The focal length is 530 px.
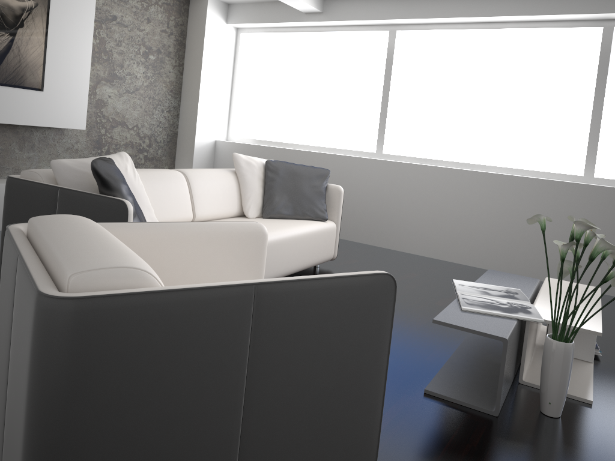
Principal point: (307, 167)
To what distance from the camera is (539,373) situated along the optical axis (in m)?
2.49

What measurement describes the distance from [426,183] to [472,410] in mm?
3100

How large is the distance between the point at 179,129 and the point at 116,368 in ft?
17.6

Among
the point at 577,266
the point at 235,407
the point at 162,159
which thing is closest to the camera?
the point at 235,407

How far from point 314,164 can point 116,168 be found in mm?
3394

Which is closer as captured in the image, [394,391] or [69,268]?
[69,268]

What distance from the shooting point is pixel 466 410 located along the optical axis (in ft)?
6.88

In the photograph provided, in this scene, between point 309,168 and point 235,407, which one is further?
point 309,168

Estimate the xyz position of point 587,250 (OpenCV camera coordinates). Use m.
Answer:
(2.30, 0.68, 4.35)

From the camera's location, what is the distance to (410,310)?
3326 mm

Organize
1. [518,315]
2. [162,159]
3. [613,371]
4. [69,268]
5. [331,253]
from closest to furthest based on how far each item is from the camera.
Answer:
[69,268], [518,315], [613,371], [331,253], [162,159]

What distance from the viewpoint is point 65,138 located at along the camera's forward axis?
16.4 feet

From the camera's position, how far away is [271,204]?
13.1ft

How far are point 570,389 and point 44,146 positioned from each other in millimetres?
4509

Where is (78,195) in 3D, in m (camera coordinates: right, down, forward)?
(-1.04, 0.13, 2.41)

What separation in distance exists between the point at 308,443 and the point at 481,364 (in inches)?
57.2

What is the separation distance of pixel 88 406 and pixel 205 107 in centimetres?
533

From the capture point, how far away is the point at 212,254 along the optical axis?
1.93m

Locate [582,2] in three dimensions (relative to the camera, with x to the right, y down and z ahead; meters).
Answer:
(2.27, -1.36, 4.38)

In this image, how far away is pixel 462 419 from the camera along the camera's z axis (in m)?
2.02

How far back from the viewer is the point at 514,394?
2.28 m

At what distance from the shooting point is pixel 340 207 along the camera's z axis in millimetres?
4195

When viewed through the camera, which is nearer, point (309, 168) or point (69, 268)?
point (69, 268)
